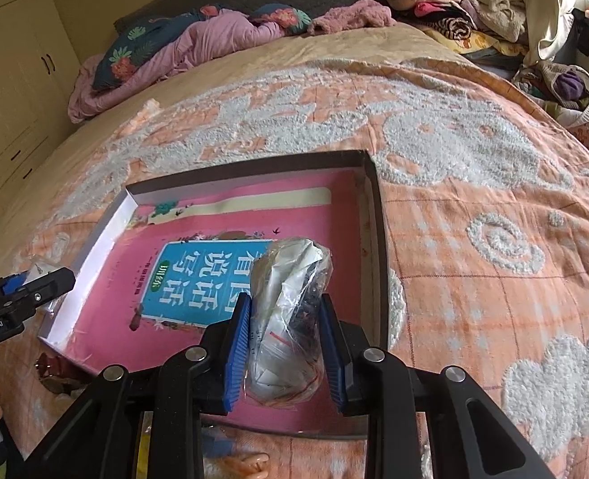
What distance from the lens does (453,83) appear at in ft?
1.29

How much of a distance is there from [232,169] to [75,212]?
346mm

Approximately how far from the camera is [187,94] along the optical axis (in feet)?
2.38

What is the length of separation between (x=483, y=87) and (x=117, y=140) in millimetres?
821

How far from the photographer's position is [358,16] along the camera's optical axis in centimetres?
96.1

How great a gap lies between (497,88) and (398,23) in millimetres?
990

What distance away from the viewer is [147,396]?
0.184ft

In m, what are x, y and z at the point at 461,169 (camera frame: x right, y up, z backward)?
(0.177, 0.072, -0.246)

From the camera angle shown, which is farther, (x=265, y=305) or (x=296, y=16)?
(x=296, y=16)

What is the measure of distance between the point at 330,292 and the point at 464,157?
222 millimetres

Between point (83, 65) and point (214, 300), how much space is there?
193.3cm

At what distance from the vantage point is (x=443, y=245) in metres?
0.19

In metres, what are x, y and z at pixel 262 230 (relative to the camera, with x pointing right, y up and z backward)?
(-0.029, 0.008, -0.246)

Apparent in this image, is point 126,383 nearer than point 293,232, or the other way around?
point 126,383

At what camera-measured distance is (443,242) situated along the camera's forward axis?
0.633 feet

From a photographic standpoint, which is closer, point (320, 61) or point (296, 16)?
point (320, 61)

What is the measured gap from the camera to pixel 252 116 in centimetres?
43.7

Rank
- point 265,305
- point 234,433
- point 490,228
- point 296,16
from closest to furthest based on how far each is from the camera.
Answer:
point 265,305
point 234,433
point 490,228
point 296,16

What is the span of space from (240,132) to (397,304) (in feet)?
1.15

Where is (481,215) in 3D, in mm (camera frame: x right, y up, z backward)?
(163, 20, -200)

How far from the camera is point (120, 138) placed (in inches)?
22.47

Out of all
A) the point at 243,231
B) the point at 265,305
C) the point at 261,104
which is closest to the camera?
the point at 265,305

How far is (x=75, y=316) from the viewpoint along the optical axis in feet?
0.72
